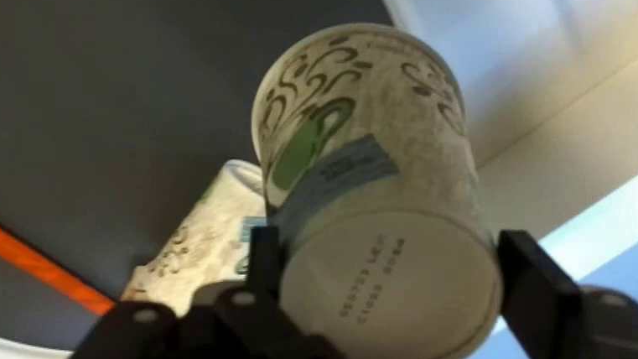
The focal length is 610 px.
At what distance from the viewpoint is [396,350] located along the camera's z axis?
0.548 feet

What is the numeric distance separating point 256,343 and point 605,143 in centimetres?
53.8

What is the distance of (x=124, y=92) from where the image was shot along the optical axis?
410 mm

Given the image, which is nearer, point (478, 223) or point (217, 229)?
point (478, 223)

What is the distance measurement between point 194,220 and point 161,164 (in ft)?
0.163

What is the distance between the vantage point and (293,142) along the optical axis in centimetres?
19.4

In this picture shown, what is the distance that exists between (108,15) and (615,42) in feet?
1.419

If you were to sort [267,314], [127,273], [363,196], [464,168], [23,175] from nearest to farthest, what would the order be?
[267,314] < [363,196] < [464,168] < [23,175] < [127,273]

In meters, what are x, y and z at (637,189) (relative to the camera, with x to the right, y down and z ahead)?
(0.274, 0.009, 0.555)

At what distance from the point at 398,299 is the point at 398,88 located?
73 mm

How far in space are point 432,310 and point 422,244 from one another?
0.79 inches

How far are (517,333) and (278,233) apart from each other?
63 mm

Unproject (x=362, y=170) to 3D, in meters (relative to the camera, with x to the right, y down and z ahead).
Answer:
(0.011, -0.002, 0.164)

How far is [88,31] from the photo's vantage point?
0.377m

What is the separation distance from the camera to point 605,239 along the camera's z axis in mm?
585

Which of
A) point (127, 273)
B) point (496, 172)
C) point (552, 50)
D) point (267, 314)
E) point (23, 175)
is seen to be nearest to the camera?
point (267, 314)

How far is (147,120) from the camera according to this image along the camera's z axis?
427 millimetres

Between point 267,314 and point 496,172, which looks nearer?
point 267,314

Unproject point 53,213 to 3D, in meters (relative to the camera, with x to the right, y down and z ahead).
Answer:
(-0.200, 0.025, 0.449)

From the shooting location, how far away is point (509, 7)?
1.634ft

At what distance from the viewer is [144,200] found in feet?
1.538

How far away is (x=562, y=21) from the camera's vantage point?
0.526 metres

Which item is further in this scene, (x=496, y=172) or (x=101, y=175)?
(x=496, y=172)
